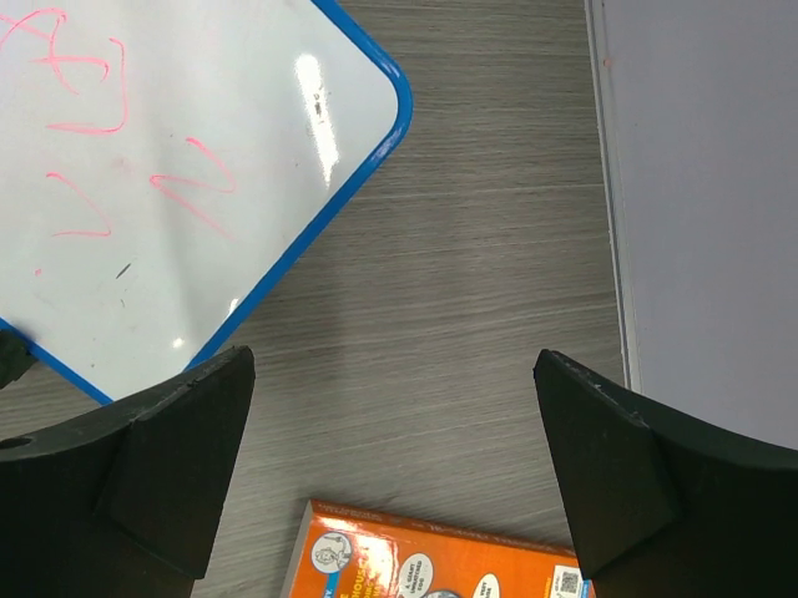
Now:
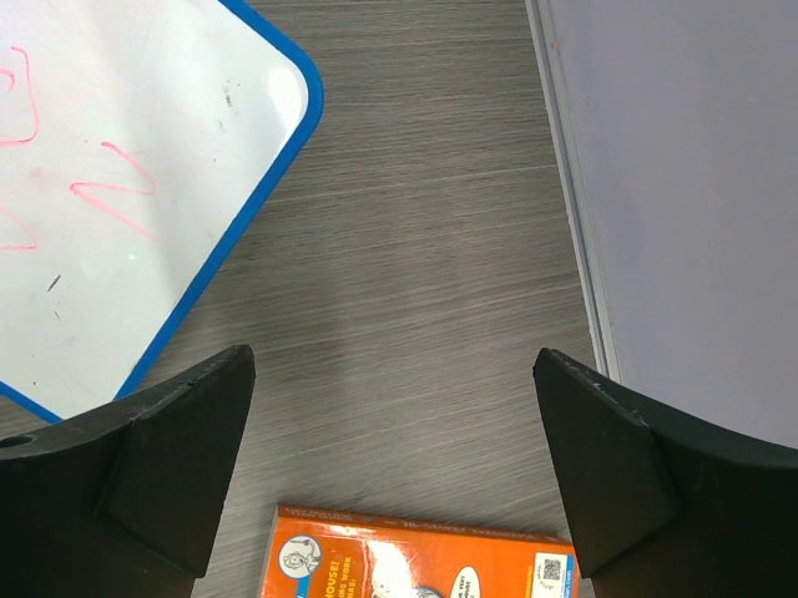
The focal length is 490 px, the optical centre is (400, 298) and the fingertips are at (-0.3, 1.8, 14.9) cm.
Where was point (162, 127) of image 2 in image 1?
[248, 128]
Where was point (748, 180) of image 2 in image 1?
out of view
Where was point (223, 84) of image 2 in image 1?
[315, 91]
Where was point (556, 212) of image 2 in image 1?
[599, 231]
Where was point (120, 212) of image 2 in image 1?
[196, 207]
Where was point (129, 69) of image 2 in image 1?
[222, 68]
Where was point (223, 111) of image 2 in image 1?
[311, 117]
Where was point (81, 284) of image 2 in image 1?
[150, 274]
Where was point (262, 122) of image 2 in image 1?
[349, 132]
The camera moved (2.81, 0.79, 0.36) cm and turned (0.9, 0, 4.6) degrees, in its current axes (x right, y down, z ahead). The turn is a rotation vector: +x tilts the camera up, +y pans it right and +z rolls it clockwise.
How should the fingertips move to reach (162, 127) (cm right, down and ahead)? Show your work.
In image 1: (248, 128)
Lens distortion: small
Corrected for the turn = (248, 128) rotated by (-0.9, 0, -4.6) degrees = (236, 149)
Parallax in x = 236 - 162 = 74 px
Pixels from centre = 236 - 400 = -164 px
Depth = (focal length * move right - pixels from centre * move ahead) / parallax = (490 * 2.81 - (-164) * 0.36) / 74 = (1376.9 - (-59.04)) / 74 = 1435.94 / 74 = 19.4 cm
Right of the camera: about -9.6 cm
Down from the camera: about -6.9 cm
Offset = (right, down, depth) - fingertips = (-9.6, -6.9, 19.4) - (-0.3, 1.8, 14.9) = (-9.3, -8.7, 4.5) cm
Would closing now pinch that exact spot? no
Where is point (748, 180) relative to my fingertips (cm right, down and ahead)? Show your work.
In image 1: out of view, so can't triangulate
Estimated depth: about 27.3 cm
Right of the camera: about 19.7 cm
Down from the camera: about -6.7 cm
Offset = (right, down, depth) - fingertips = (19.7, -6.7, 27.3) - (-0.3, 1.8, 14.9) = (20.0, -8.5, 12.4) cm
Would closing now pinch that exact spot? no
